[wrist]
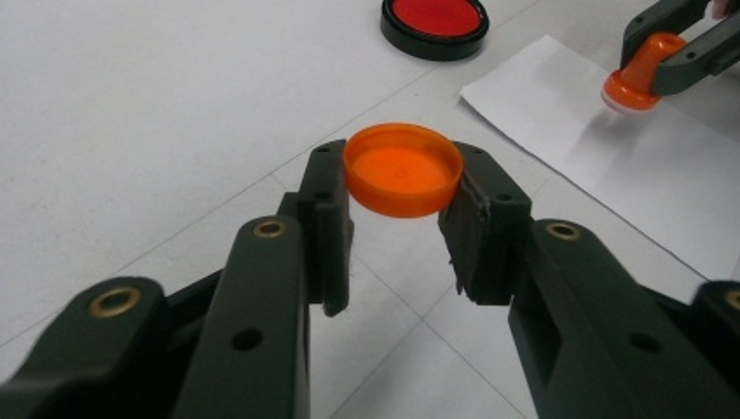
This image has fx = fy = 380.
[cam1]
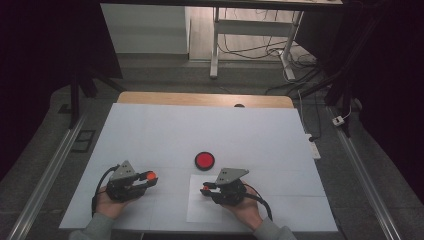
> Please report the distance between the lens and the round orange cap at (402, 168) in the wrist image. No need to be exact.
Approximately 105 mm.
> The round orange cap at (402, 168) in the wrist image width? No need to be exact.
Approximately 31 mm.
